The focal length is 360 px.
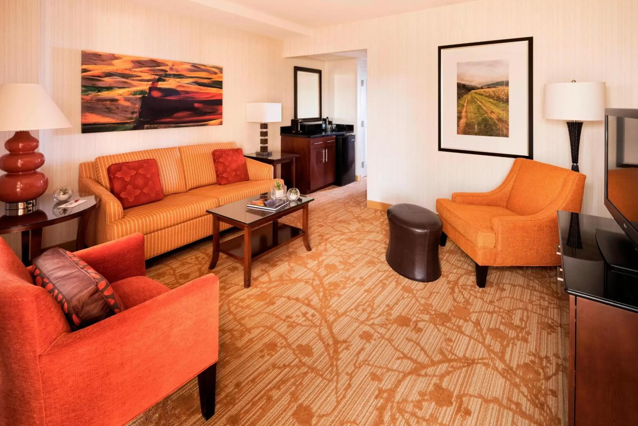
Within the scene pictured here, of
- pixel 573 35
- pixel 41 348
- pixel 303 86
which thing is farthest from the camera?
pixel 303 86

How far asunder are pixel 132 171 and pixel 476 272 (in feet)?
11.1

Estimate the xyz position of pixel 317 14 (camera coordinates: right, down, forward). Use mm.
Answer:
(-25, -2548, 4608)

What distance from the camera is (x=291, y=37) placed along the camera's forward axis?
18.3 feet

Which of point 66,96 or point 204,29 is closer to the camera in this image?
point 66,96

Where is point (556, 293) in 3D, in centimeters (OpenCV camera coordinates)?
(188, 63, 283)

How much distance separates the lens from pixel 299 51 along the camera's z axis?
18.9 ft

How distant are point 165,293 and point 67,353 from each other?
1.33ft

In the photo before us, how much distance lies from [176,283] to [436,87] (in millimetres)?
3728

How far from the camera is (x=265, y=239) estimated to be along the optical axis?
3.54 meters

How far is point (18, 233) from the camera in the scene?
3341mm

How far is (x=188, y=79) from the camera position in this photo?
4.54 metres

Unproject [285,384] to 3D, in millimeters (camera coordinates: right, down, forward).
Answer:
(-175, 903, 1903)

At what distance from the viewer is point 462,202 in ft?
12.2

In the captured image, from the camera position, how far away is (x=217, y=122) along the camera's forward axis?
16.5ft

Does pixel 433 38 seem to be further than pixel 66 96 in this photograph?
Yes

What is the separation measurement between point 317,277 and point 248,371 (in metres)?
1.26

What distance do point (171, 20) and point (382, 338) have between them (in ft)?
14.0

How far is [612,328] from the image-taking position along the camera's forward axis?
1312 millimetres

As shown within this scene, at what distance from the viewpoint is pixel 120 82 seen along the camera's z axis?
12.8ft

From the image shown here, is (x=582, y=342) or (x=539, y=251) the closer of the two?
(x=582, y=342)

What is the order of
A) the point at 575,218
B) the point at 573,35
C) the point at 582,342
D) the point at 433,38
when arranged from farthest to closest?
the point at 433,38
the point at 573,35
the point at 575,218
the point at 582,342

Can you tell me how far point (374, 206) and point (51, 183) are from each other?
3894mm
